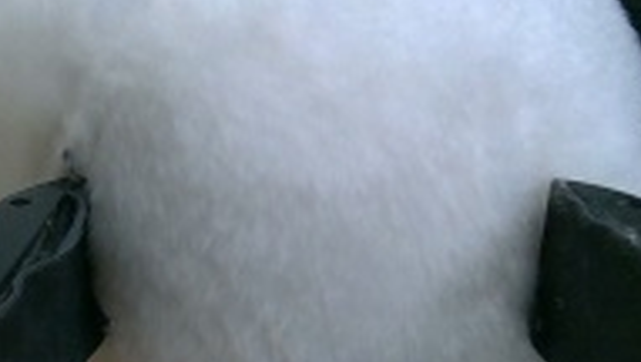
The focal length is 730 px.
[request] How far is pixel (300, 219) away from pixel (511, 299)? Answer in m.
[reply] 0.03 m.
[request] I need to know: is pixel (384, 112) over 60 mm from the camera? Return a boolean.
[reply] True
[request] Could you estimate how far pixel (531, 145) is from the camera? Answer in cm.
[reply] 10 cm.
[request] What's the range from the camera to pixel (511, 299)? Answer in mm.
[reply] 92 mm.
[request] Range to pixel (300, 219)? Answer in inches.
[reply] 3 in.
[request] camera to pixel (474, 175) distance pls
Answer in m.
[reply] 0.09 m.
